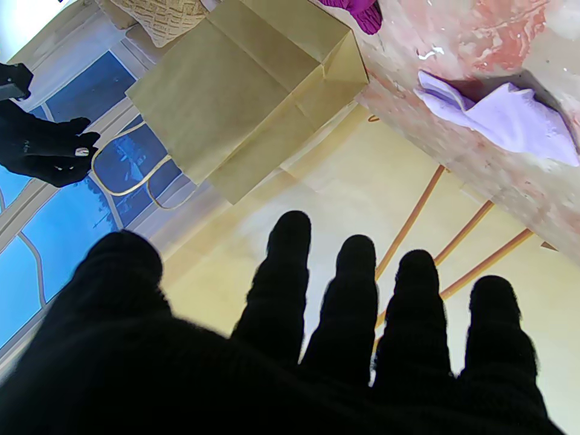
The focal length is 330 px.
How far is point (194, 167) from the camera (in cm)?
40.3
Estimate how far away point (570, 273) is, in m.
0.428
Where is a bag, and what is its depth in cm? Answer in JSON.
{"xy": [244, 91], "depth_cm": 42.0}
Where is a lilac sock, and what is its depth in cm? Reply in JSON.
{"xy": [504, 124], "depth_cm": 26.2}
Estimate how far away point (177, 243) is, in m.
0.620
